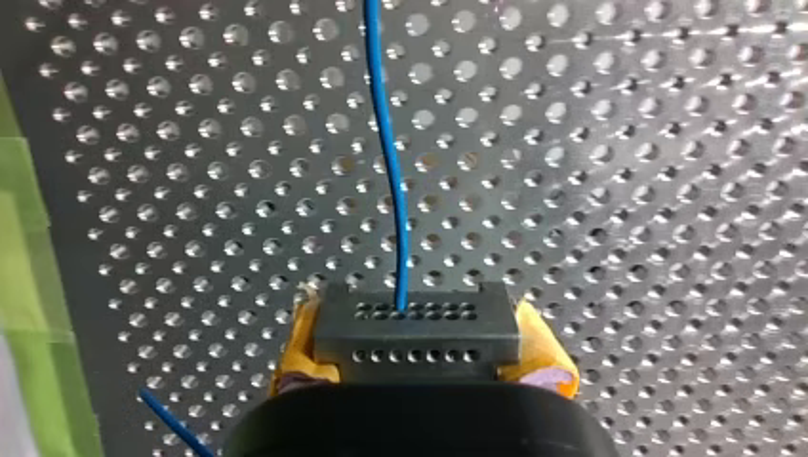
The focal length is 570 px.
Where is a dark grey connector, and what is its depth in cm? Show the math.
Position in the image: (416, 322)
Endpoints: (313, 336), (517, 331)
Size in the image = sqrt((517 - 313)**2 + (336 - 331)**2) = 204 px
Real size ~ 4.1 cm
Depth = focal length * real size / size in the image = 570 * 4.1 / 204 = 11.5 cm
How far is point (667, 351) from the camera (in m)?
0.300
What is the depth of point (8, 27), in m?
0.257
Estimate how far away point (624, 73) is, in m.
0.250
